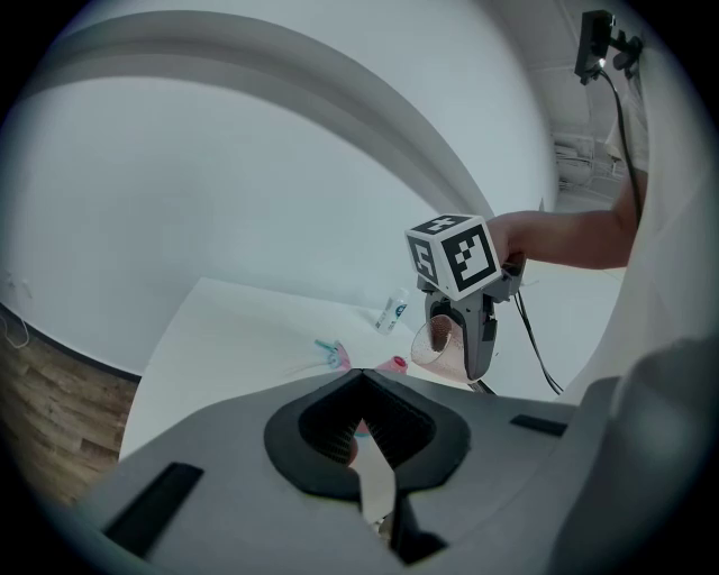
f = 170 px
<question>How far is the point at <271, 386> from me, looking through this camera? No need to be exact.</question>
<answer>It's 25 centimeters away.</answer>
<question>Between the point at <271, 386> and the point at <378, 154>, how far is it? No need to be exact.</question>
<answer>Roughly 76 centimeters in a straight line.</answer>
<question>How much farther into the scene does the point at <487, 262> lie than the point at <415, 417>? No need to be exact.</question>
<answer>8 centimeters, approximately.</answer>
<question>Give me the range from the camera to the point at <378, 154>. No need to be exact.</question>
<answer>About 53 centimeters.</answer>
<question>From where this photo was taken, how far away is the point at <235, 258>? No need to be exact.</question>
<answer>Roughly 48 centimeters from the viewpoint.</answer>
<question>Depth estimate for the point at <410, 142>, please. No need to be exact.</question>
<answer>Looks like 55 centimeters.</answer>
